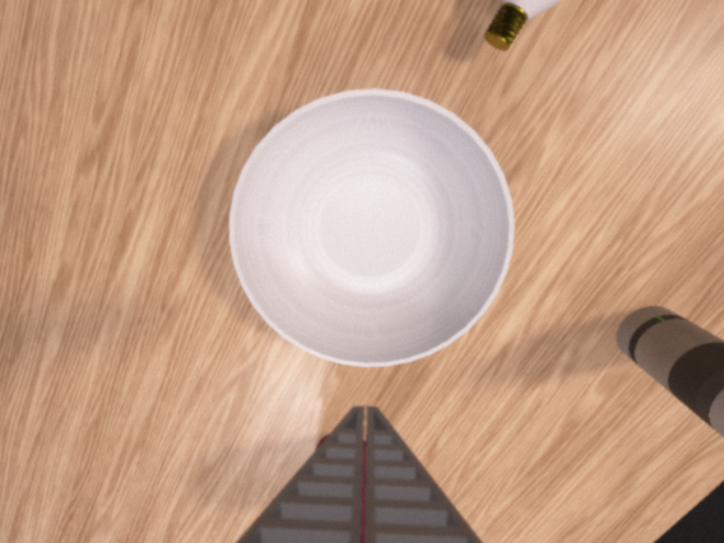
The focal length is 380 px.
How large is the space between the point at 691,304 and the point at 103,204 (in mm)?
436

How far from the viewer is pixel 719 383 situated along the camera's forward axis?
8.36 inches

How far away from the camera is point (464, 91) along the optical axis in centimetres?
24.0

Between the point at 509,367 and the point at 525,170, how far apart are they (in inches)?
6.05

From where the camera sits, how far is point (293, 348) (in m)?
0.304

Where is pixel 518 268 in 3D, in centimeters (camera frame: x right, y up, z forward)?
(11.3, 0.2, 27.8)

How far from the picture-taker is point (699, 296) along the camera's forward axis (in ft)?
0.925

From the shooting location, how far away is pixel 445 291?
265 mm

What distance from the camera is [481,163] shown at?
0.723ft

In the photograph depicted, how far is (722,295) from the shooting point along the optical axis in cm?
28.1

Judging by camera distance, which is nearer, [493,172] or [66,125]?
[493,172]

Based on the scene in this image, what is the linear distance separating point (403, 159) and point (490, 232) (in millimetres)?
73

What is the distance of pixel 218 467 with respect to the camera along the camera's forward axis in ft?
1.139

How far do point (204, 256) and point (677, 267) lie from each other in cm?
34.4

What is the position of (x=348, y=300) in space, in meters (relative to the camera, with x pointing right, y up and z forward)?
(-0.010, -0.021, 0.279)
